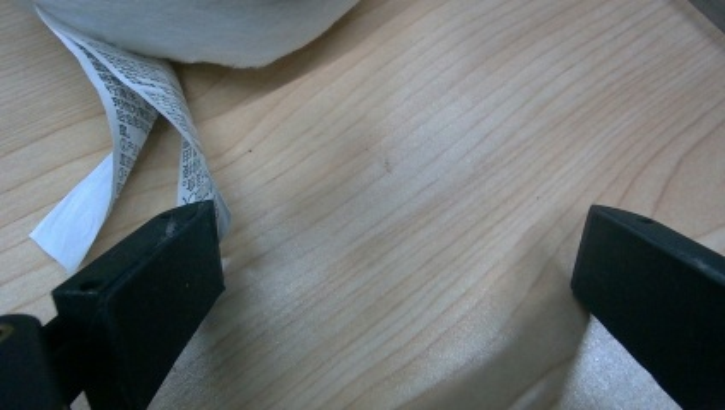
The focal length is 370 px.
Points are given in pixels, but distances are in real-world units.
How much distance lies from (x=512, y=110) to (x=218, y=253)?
0.099 metres

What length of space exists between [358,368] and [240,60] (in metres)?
0.092

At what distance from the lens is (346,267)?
99 millimetres

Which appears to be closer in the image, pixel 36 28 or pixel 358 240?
pixel 358 240

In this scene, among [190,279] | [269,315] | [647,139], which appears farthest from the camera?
[647,139]

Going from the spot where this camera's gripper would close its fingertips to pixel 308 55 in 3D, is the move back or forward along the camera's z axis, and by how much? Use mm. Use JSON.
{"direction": "forward", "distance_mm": 18}

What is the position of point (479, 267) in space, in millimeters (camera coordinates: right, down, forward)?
(32, 17, 99)

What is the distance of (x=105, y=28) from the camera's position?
0.097 meters

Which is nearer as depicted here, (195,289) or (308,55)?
(195,289)

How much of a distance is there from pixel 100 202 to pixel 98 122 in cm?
3.1

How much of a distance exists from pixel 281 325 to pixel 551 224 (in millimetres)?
79

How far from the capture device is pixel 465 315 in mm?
94

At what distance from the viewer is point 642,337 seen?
70 millimetres

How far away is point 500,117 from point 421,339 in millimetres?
74

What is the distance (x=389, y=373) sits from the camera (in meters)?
0.088

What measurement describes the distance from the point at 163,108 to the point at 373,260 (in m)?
0.067

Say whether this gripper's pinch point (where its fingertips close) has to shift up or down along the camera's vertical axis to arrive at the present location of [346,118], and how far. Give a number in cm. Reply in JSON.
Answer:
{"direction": "up", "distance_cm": 3.4}

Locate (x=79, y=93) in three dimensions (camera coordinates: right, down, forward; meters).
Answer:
(-0.094, -0.037, 0.123)

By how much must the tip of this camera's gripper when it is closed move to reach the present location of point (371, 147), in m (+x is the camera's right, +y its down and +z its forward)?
(-0.007, -0.024, 0.002)

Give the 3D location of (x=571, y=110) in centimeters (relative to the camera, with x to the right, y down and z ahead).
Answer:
(7.0, -3.1, 12.1)

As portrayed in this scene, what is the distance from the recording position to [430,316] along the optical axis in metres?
0.094

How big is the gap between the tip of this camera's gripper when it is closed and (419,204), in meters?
0.011

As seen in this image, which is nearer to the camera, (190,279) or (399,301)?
(190,279)

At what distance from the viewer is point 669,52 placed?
132 mm

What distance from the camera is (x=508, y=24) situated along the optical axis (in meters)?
0.137

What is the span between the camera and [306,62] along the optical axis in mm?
129

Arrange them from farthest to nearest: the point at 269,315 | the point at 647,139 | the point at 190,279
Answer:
the point at 647,139, the point at 269,315, the point at 190,279
